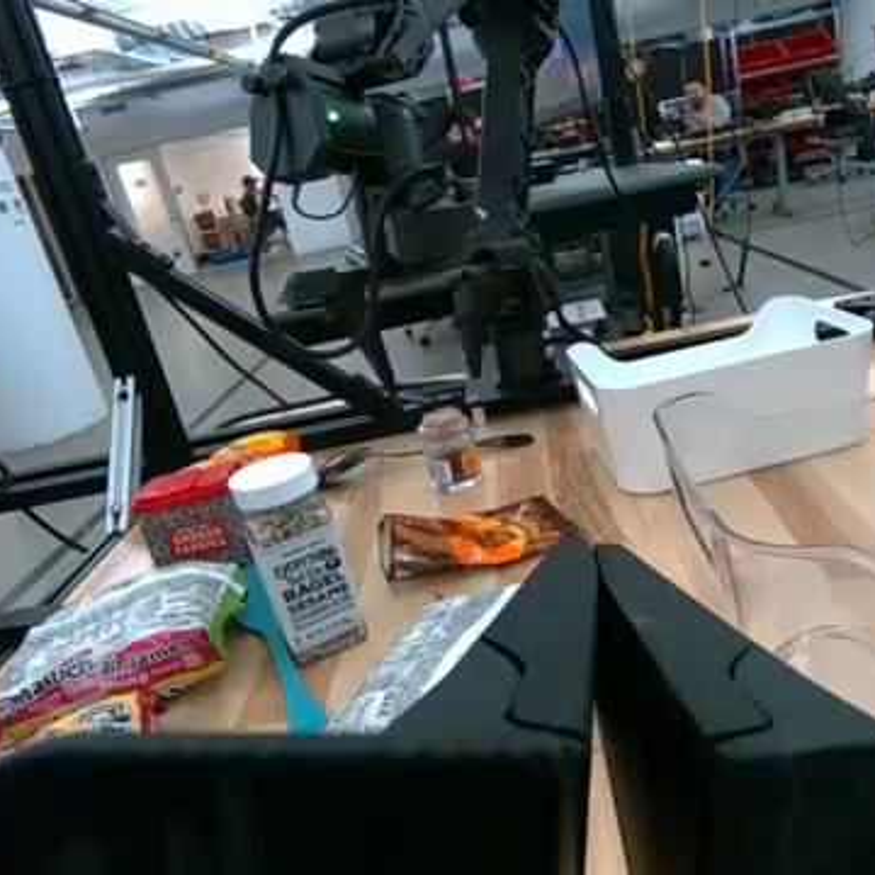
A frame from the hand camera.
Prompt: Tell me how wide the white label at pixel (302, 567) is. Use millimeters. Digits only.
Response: 43

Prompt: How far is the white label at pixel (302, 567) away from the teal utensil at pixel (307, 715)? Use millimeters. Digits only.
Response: 77

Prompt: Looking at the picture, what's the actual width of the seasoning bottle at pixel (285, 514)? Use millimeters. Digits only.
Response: 44

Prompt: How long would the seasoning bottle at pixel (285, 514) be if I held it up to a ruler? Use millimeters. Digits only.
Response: 114

